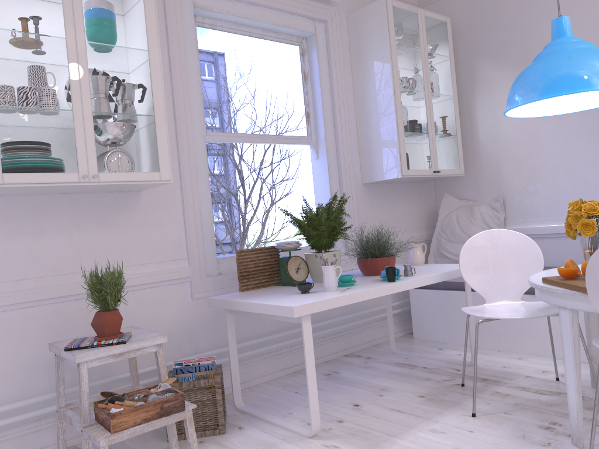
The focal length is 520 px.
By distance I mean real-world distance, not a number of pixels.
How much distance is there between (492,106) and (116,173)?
10.1 feet

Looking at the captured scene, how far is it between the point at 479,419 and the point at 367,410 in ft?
1.78

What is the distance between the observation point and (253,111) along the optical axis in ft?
11.8

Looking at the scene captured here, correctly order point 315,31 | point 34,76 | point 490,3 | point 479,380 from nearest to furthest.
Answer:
point 34,76 → point 479,380 → point 315,31 → point 490,3

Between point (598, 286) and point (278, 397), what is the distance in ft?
5.94

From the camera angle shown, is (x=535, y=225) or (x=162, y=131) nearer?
(x=162, y=131)

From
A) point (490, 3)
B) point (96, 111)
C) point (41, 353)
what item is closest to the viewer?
point (96, 111)

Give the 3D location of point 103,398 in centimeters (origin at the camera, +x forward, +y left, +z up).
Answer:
(248, 94, -83)

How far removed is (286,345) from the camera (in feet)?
11.4

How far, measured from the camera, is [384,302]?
4.14 metres

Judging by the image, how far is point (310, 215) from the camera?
2.87 metres

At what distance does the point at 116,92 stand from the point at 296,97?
1.69 metres

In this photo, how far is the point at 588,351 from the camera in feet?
7.89

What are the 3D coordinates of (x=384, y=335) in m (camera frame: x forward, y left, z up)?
(4.07, -0.66, -0.87)

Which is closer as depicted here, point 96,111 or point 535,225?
point 96,111

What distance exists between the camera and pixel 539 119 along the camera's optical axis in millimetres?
3907

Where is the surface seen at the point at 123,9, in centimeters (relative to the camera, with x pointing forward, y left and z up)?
(247, 84, 103)

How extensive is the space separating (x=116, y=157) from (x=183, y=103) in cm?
80

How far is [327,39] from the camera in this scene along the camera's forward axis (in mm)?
3924

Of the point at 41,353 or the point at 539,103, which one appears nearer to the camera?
the point at 41,353

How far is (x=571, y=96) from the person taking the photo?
265 centimetres

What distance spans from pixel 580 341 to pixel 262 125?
244 centimetres

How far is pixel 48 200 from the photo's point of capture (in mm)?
2580
